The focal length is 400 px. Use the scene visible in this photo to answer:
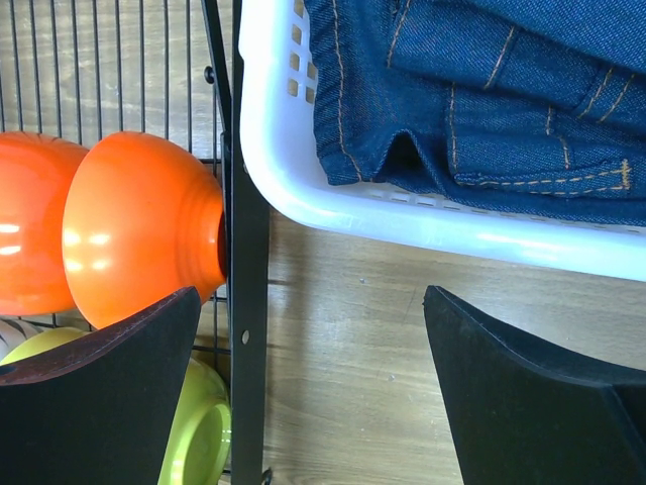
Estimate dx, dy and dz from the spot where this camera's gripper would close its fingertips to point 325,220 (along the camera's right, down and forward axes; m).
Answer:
(0.006, -0.029, 0.002)

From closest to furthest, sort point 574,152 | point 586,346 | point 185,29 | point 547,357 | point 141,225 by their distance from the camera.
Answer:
point 547,357 < point 574,152 < point 141,225 < point 586,346 < point 185,29

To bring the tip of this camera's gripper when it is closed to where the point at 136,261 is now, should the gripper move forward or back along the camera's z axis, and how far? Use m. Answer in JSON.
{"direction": "forward", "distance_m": 0.026}

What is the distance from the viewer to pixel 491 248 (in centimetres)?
13.7

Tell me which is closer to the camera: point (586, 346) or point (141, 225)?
point (141, 225)

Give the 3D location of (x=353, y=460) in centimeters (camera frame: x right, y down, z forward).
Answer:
(2.0, 15.2, 27.7)

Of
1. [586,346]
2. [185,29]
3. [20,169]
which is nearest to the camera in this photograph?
[20,169]

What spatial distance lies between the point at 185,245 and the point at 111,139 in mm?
61

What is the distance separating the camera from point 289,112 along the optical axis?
0.531 feet

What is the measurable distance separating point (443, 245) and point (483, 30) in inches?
2.95

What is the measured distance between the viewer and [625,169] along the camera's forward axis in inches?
5.22

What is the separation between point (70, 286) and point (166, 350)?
85 millimetres

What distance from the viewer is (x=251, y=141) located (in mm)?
153

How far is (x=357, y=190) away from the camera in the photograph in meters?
0.159

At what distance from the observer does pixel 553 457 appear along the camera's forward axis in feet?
0.220

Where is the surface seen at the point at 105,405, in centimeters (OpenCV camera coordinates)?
(-4.9, 3.5, 8.6)

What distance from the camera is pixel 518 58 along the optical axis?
0.136m

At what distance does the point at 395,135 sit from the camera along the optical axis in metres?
0.149

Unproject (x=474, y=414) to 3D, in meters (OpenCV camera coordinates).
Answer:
(0.038, 0.043, 0.100)

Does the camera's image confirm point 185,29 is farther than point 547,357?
Yes

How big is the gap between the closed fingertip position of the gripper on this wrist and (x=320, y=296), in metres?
0.119

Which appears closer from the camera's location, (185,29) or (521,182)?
(521,182)

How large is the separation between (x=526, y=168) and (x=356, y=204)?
63mm

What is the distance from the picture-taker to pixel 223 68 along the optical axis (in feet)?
0.629

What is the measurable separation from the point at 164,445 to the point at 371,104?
0.521 ft

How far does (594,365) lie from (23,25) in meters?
0.401

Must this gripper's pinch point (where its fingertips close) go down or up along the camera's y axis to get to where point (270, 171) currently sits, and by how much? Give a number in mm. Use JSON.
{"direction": "up", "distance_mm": 48}
